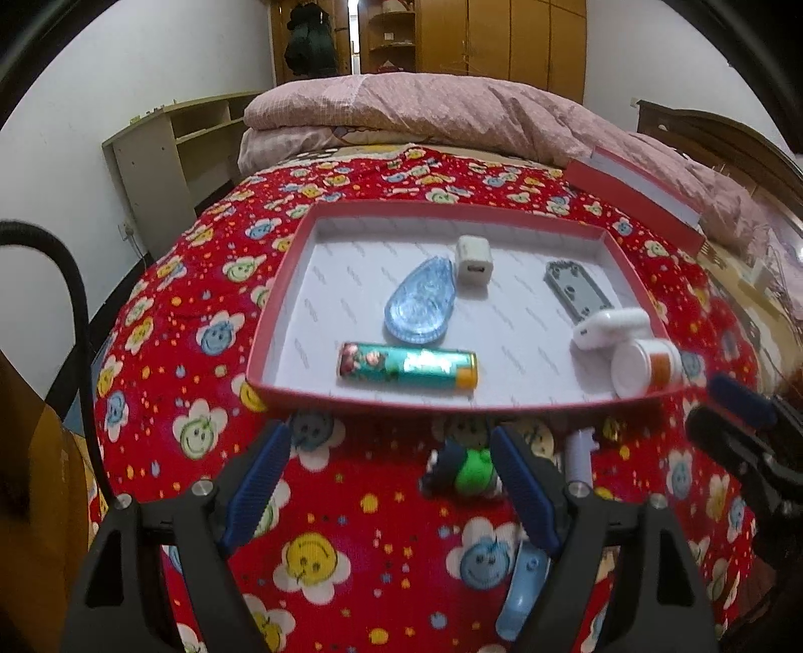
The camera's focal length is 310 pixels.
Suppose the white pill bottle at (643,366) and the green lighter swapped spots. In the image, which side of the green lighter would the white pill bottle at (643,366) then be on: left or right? left
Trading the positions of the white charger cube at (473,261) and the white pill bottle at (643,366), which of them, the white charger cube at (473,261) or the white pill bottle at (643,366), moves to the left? the white pill bottle
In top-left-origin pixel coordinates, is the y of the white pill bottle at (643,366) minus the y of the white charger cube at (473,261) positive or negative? positive
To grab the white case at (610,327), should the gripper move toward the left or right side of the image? right
